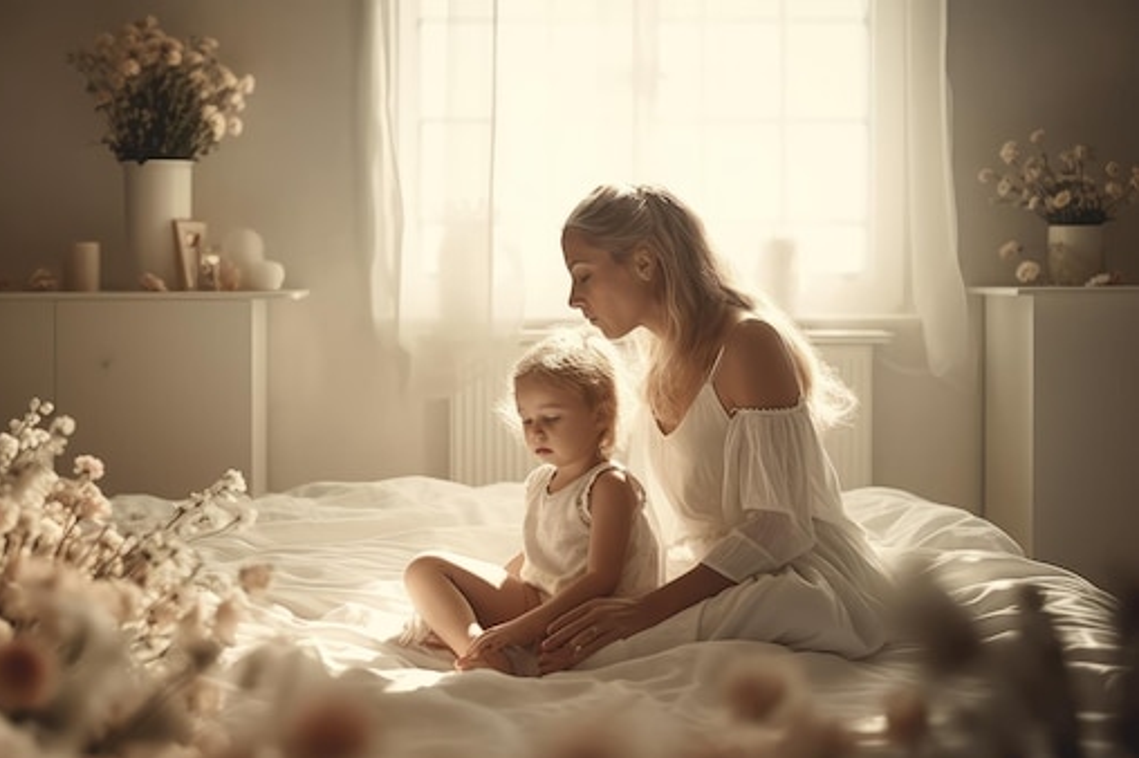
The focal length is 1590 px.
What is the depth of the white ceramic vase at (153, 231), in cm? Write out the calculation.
Endpoints: (170, 159), (170, 289)
Real size: about 35.0 cm
Apparent size = 289 - 159 = 130 px
Distance from the camera = focal length * real size / apparent size = 1590 * 35.0 / 130 = 428.1 cm
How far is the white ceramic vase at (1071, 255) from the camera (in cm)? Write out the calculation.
Endpoints: (1075, 224), (1075, 286)
Real size: about 16.6 cm
Apparent size = 286 - 224 = 62 px
Distance from the camera = focal length * real size / apparent size = 1590 * 16.6 / 62 = 425.7 cm
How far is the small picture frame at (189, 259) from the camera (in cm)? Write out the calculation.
Endpoints: (189, 219), (189, 290)
Real size: about 19.1 cm
Apparent size = 290 - 219 = 71 px
Distance from the camera = focal length * real size / apparent size = 1590 * 19.1 / 71 = 427.7 cm
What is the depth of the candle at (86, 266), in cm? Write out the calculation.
Endpoints: (84, 241), (84, 292)
Real size: about 13.8 cm
Apparent size = 292 - 241 = 51 px
Distance from the camera = focal length * real size / apparent size = 1590 * 13.8 / 51 = 430.2 cm
